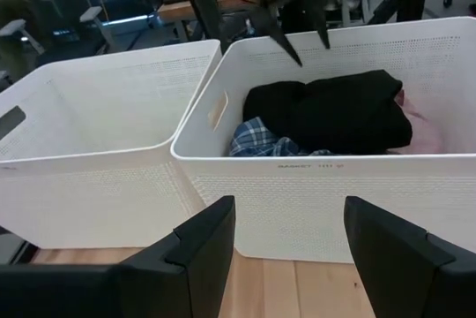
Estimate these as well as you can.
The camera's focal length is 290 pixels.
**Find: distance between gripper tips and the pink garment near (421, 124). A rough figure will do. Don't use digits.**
Four hundred twenty-four millimetres

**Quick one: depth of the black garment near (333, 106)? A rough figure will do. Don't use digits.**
Three hundred ninety-two millimetres

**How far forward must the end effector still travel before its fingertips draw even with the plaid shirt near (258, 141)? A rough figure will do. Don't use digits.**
Two hundred eighty-nine millimetres

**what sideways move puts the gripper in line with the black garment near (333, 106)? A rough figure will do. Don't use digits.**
Right by eighty-three millimetres

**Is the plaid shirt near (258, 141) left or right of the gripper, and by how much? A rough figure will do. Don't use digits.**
Left by twenty millimetres

